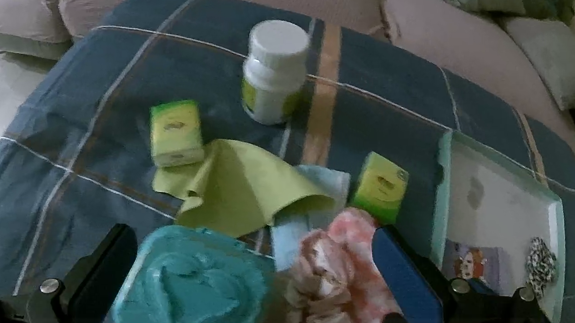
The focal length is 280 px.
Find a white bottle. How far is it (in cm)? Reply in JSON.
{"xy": [277, 76], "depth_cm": 22.8}
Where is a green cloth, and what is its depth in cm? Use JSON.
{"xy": [249, 189], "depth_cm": 24.0}
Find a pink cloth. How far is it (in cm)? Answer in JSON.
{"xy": [336, 294], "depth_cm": 14.5}
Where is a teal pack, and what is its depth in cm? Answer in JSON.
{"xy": [190, 303], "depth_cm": 12.5}
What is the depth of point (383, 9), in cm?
52.5
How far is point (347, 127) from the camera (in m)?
0.286
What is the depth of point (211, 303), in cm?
12.5
